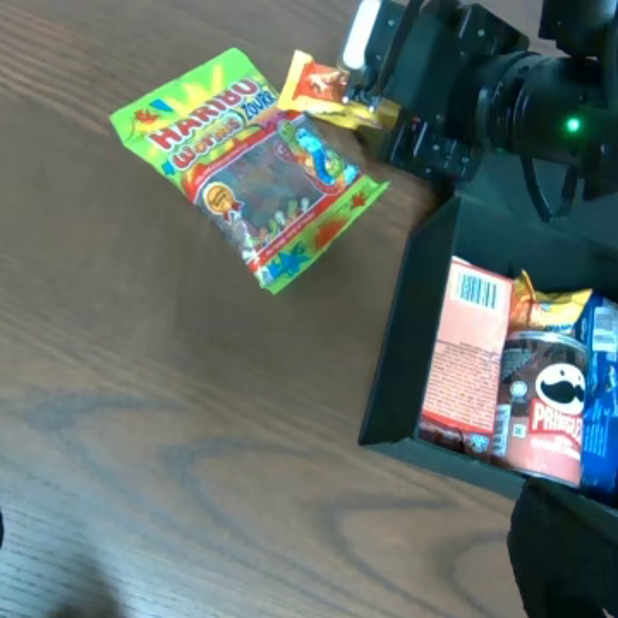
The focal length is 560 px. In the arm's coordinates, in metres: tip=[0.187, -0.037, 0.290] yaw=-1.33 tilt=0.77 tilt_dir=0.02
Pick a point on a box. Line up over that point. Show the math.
Box: at (508, 242)
Spot straight below the gripper: (157, 483)
Offset right in the picture ≈ 0.255 m
Offset up in the picture ≈ 0.179 m
Picture right, in the arm's axes = (cos(yaw), sin(yaw)) = (cos(-1.33), sin(-1.33)) = (0.238, -0.971)
Picture up, in the arm's axes = (-sin(yaw), cos(yaw)) = (0.971, 0.238)
Move = offset right * picture right + offset up * picture up = 0.255 * (0.238, -0.971) + 0.179 * (0.971, 0.238) = (0.234, -0.205) m
Goal = tip + move = (0.187, -0.037) + (0.234, -0.205) = (0.421, -0.242) m
Length of the move = sqrt(0.234^2 + (-0.205)^2) = 0.311 m
Lined up before moving (within 0.02 m)? 0.311 >= 0.02, so no
